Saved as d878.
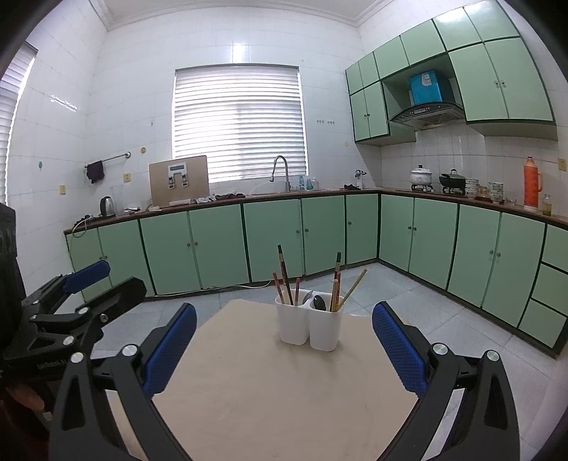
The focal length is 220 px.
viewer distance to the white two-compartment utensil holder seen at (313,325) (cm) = 44
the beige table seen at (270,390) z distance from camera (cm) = 35
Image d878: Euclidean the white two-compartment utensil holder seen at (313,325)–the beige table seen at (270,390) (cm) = 17
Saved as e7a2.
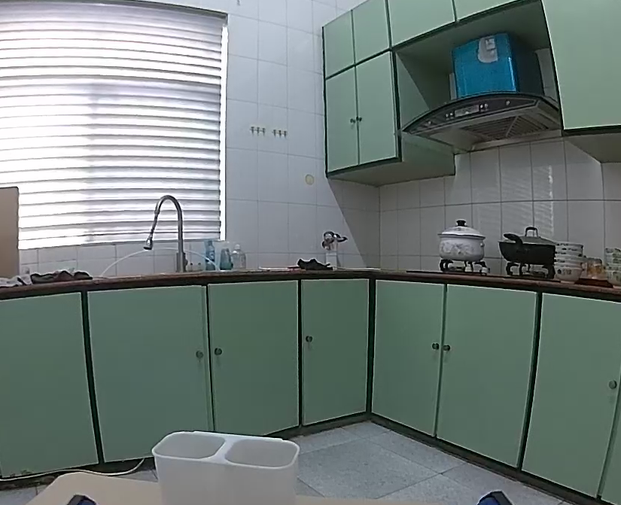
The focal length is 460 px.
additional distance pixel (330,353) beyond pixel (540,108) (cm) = 49
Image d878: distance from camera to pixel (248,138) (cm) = 203
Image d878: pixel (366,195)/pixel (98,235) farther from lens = pixel (366,195)
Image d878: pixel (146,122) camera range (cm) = 166
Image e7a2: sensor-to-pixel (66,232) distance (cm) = 197
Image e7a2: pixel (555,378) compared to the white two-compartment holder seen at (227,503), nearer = white two-compartment holder seen at (227,503)
